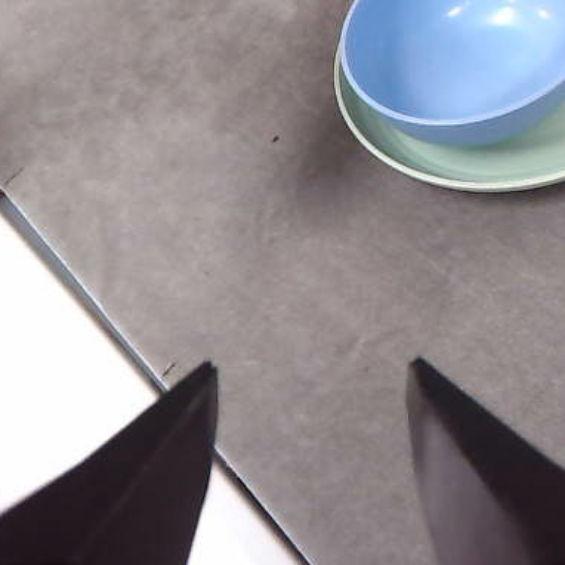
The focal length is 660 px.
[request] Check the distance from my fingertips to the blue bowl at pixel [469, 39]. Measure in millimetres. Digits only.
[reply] 327
